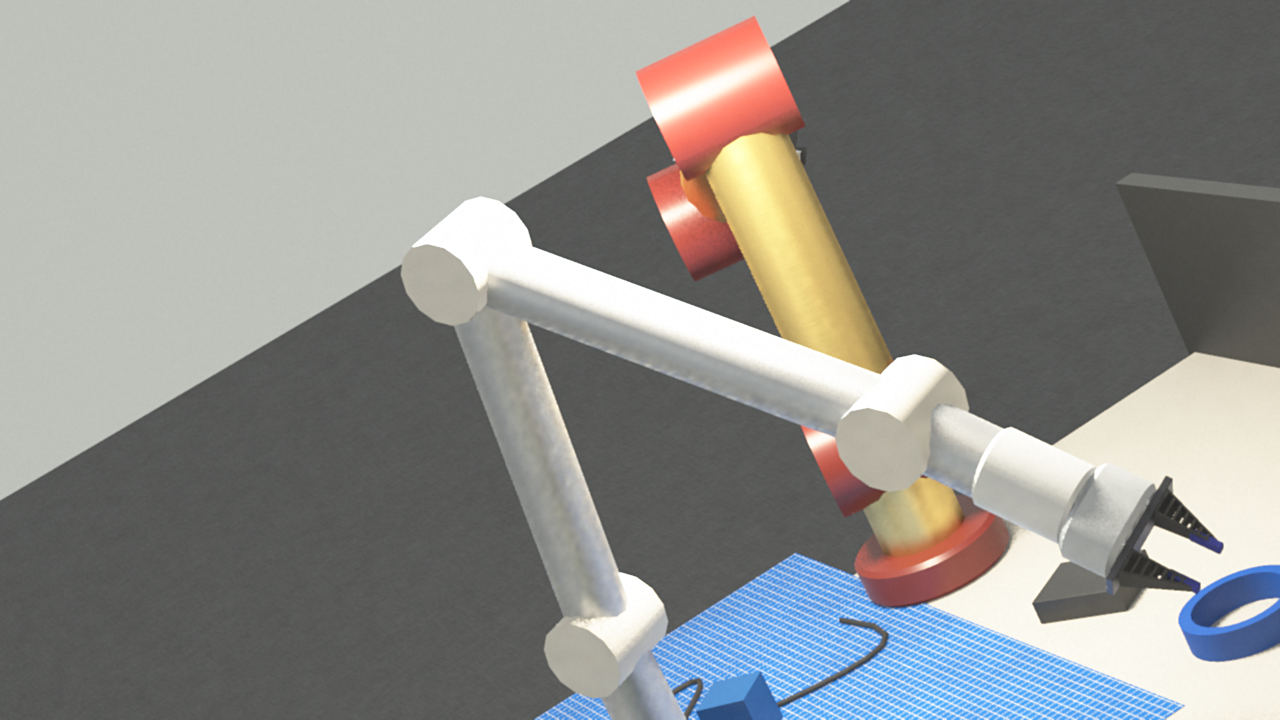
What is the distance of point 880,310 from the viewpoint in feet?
18.180

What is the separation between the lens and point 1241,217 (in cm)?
286.1

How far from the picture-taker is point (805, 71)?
23.604 ft

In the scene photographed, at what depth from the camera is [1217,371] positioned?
3001 mm

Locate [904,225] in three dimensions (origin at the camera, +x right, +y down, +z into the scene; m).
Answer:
(0.464, -0.236, 5.902)

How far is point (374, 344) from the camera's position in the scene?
6741mm

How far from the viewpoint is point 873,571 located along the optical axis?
2840 millimetres

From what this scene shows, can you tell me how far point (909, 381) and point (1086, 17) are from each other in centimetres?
437.1

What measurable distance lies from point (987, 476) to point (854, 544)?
2.387m

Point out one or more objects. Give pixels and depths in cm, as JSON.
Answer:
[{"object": "box", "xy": [1080, 595], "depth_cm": 265.2}]

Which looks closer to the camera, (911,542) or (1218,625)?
(1218,625)

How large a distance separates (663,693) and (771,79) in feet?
1.676

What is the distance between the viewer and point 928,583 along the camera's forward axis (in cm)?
281.2

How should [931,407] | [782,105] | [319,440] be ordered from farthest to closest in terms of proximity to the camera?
1. [319,440]
2. [782,105]
3. [931,407]

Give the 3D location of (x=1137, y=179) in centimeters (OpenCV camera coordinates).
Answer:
(44.5, -16.1, 300.8)

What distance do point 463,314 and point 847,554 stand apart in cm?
226.2

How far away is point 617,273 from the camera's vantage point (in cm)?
642.9

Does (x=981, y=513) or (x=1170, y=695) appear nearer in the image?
(x=1170, y=695)
